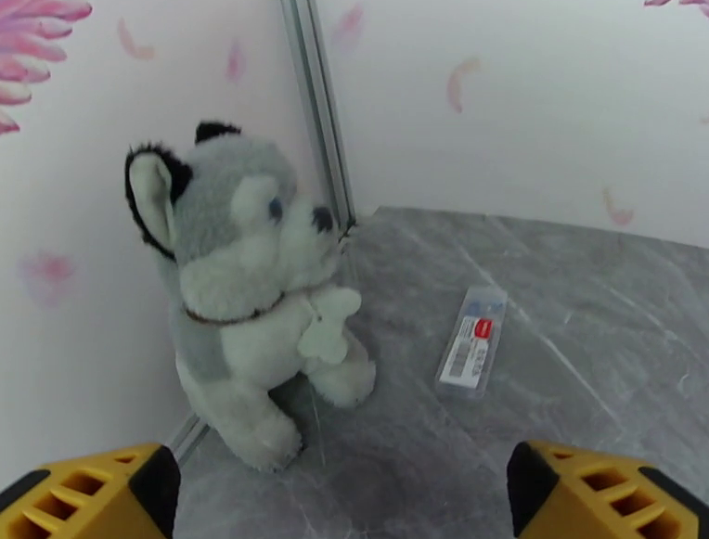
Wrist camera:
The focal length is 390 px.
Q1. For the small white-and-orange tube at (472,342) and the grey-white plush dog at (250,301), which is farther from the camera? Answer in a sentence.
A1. Seen from the camera, of the small white-and-orange tube at (472,342) and the grey-white plush dog at (250,301) the further one is the small white-and-orange tube.

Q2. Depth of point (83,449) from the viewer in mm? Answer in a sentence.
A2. From the viewpoint of this photo, point (83,449) is 245 millimetres away.

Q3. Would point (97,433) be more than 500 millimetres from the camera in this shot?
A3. No.

